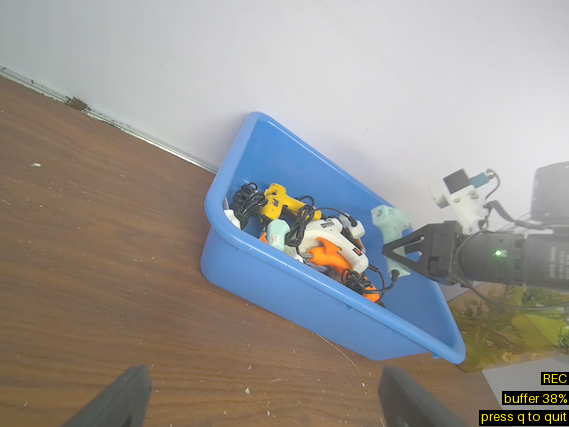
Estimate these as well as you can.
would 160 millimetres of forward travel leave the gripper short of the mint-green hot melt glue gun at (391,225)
Yes.
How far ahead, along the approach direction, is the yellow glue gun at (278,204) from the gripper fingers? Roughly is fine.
I'd say 323 millimetres.
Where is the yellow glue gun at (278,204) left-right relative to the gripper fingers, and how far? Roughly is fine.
About 32 millimetres right.
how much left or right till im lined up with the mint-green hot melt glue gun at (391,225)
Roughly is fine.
Estimate: 224 millimetres right.
